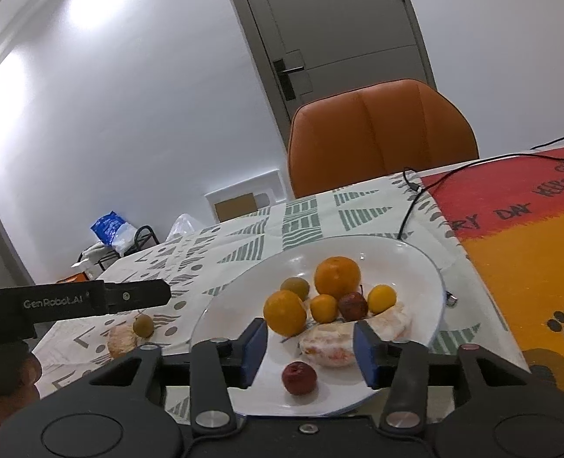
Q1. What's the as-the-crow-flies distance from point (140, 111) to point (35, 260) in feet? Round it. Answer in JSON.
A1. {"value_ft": 6}

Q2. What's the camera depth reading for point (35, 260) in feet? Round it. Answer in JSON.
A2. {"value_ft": 8}

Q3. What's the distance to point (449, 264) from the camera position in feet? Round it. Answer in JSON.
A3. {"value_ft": 1}

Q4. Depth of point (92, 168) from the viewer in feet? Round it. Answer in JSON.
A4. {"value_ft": 6}

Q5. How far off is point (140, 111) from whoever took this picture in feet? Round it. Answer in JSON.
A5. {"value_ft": 6}

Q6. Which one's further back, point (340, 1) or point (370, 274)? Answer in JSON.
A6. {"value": "point (340, 1)"}

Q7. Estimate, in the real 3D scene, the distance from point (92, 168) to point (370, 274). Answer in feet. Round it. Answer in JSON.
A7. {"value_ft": 7}

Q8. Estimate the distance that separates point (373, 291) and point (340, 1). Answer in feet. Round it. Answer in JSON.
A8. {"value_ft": 6}

